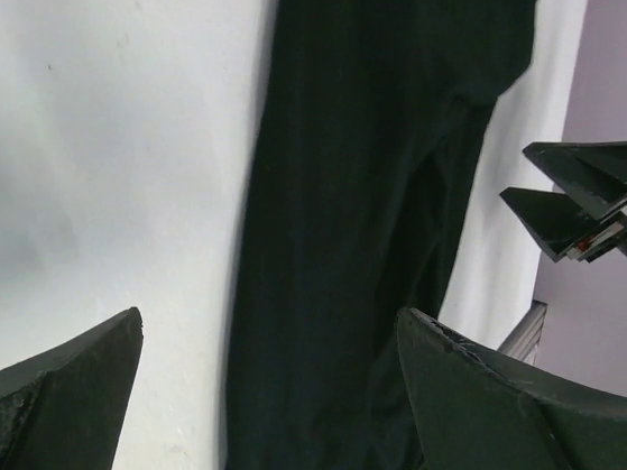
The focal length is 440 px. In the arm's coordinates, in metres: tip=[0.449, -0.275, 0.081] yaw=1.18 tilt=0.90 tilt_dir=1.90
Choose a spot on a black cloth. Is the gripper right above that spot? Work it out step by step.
Black cloth: pixel (386, 83)
Going straight down, the gripper lands at: (162, 266)
Error right in the picture ≈ 0.144 m
Error up in the picture ≈ 0.081 m
Picture right, in the arm's axes = (cos(yaw), sin(yaw)) = (cos(1.18), sin(1.18)) = (0.381, 0.925)
Picture up, in the arm's axes = (-sin(yaw), cos(yaw)) = (-0.925, 0.381)
Move = error right × picture right + error up × picture up = 0.144 × (0.381, 0.925) + 0.081 × (-0.925, 0.381) = (-0.020, 0.164) m
Goal = tip + move = (0.449, -0.275) + (-0.020, 0.164) = (0.429, -0.111) m
Length of the move = √((-0.020)² + 0.164²) = 0.165 m
Lined up (within 0.02 m)? 0.165 ≥ 0.02, so no
